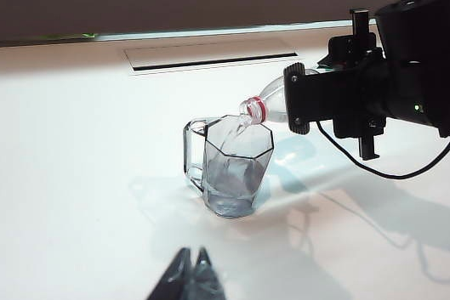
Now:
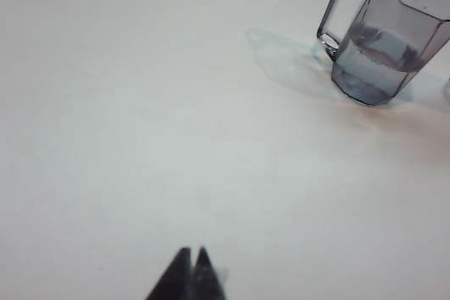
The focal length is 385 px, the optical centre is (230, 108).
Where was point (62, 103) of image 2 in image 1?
out of view
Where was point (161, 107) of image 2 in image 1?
[65, 294]
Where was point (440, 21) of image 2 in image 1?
[253, 159]
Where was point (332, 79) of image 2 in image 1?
[205, 204]
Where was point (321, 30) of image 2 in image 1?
[185, 166]
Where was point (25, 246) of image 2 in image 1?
out of view
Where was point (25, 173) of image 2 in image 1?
out of view
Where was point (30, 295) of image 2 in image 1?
out of view
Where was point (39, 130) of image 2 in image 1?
out of view
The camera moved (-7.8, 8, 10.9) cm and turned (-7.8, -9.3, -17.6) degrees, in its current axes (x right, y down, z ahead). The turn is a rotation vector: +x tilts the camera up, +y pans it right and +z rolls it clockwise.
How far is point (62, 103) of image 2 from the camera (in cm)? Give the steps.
Match in image 1: out of view, so can't triangulate
Depth ≈ 27.9 cm
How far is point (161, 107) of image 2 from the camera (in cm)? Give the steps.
Match in image 1: (65, 294)
Lens distortion: small
Without the rotation = (65, 294) rotated by (7.8, 9.3, 17.6) degrees = (104, 182)
Disparity in y = 182 − 107 = 75 px
Pixels from centre = 182 − 108 = 74 px
Depth = (focal length × move down − pixels from centre × move ahead) ÷ disparity = (385 × 8 − 74 × 10.9) ÷ 75 = (3080 − 806.6) ÷ 75 = 2273.4 ÷ 75 = 30.3 cm
